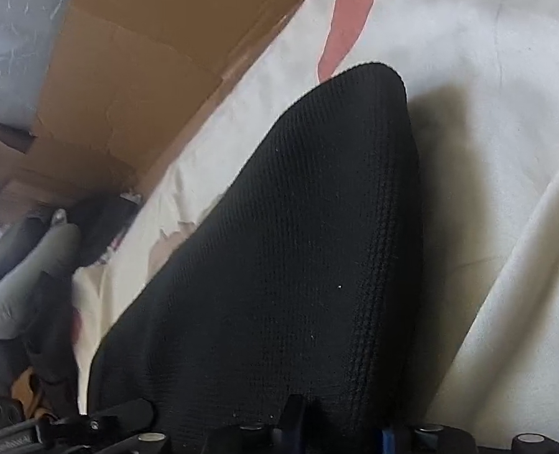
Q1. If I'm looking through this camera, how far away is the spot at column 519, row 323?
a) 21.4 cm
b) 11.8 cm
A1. b)

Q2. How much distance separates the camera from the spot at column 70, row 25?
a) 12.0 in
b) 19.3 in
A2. b)

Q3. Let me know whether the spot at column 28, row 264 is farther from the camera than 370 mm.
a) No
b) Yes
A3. b)

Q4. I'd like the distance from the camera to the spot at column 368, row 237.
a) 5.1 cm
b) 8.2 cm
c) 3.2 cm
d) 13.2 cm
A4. d)

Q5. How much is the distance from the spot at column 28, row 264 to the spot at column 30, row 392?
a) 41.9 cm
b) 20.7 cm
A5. b)

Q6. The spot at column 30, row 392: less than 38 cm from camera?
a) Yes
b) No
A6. b)

